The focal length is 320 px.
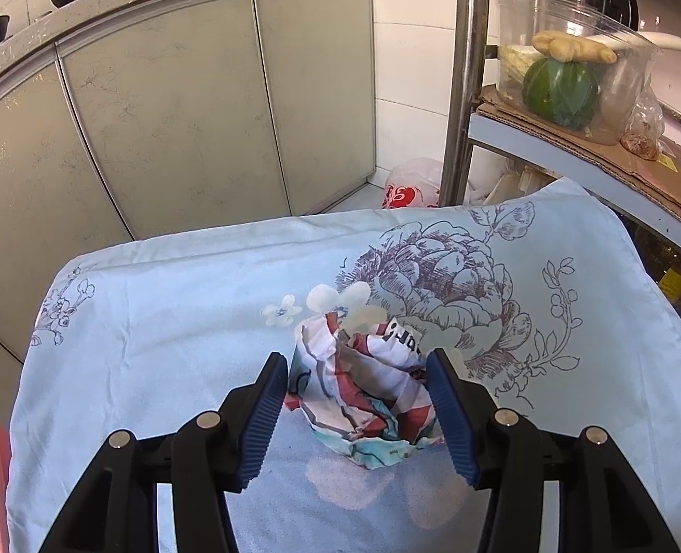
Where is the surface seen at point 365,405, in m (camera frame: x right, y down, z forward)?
(0.009, 0.048, 0.113)

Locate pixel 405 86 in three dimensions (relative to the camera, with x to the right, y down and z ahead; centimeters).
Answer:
(17.6, -54.0, 78.2)

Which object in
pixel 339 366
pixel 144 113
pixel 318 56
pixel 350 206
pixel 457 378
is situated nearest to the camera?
pixel 457 378

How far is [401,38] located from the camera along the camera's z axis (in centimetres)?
67.9

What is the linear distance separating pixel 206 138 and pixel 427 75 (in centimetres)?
58.2

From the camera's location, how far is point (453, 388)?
8.9 cm

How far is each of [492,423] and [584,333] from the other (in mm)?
140

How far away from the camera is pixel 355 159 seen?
3.163ft

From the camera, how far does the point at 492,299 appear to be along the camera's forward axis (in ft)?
0.591

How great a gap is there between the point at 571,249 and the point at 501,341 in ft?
0.322

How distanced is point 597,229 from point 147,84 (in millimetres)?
665

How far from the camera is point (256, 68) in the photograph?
0.558 meters

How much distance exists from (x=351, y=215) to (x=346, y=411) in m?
0.145

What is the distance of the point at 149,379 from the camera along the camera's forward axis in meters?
0.158

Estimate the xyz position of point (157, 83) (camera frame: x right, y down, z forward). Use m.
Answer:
(-0.335, -0.344, 0.429)

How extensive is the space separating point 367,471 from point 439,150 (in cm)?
89.9

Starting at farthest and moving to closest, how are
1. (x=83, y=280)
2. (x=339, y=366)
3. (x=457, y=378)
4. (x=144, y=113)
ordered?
(x=144, y=113), (x=83, y=280), (x=339, y=366), (x=457, y=378)

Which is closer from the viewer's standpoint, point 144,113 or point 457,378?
point 457,378

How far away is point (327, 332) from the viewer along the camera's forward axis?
0.397 feet

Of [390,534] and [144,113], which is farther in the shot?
[144,113]

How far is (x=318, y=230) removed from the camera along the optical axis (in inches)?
8.32

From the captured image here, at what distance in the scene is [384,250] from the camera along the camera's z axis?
19.4cm

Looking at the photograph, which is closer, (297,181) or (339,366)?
(339,366)
